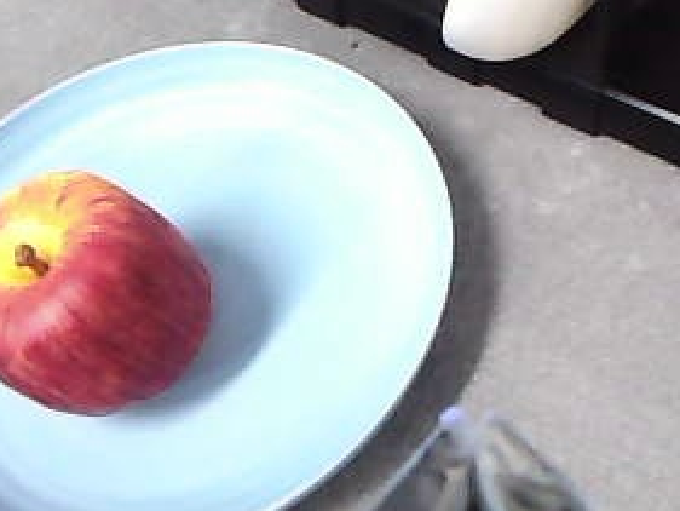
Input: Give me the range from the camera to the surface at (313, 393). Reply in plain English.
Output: Maybe 0.358 m.
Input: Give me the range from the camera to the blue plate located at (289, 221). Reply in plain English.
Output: Maybe 0.397 m.
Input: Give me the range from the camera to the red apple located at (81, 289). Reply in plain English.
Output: Maybe 0.322 m.
